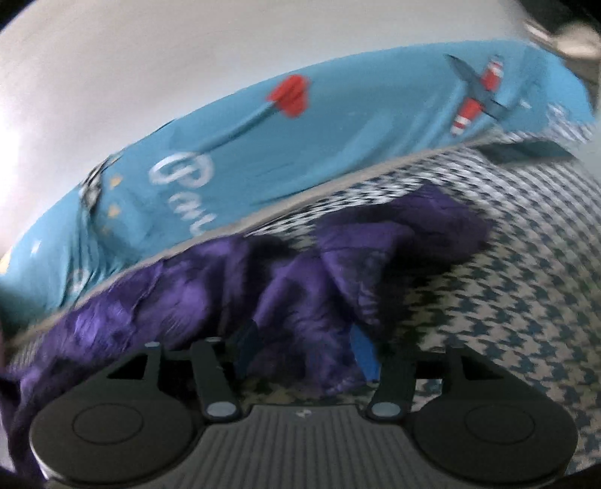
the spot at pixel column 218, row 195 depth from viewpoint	357 mm
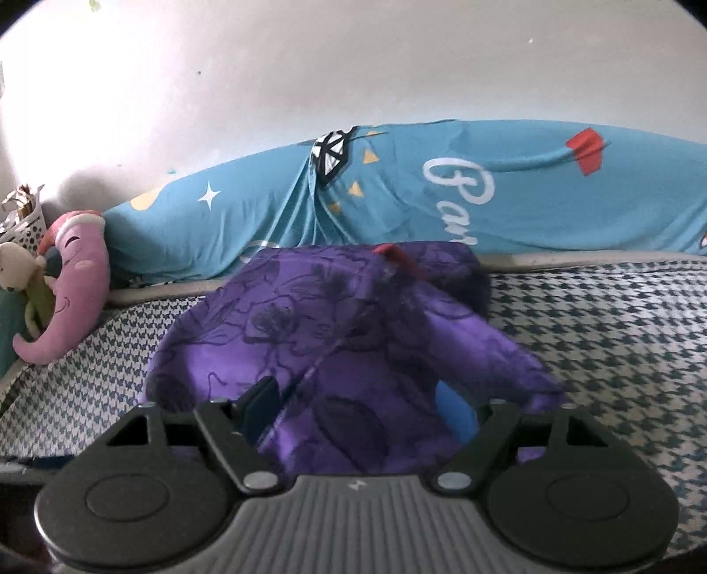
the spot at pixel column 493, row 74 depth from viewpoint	341 mm
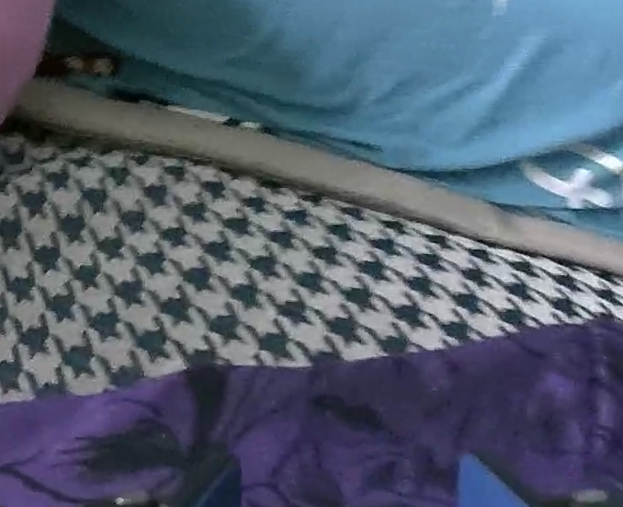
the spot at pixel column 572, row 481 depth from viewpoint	241 mm
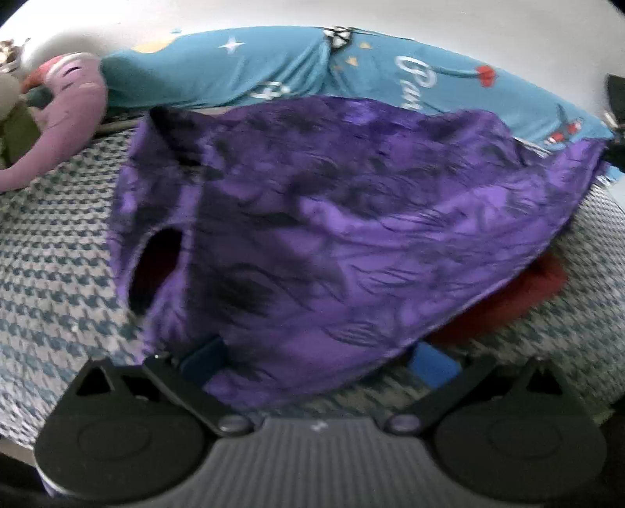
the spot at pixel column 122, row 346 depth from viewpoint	162 mm
